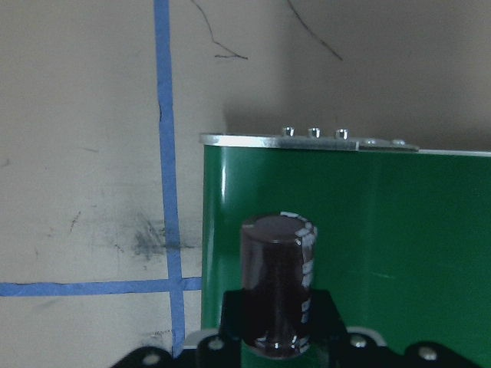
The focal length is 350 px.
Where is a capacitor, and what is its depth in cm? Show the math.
Position in the image: (277, 241)
Edges: (242, 285), (310, 285)
Apparent size = 310 - 242 = 68 px
Real size ~ 2.6 cm
Distance = focal length * real size / apparent size = 350 * 2.6 / 68 = 13.4 cm
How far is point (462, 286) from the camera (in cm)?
20.2
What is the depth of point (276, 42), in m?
0.243
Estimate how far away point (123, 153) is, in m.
0.252
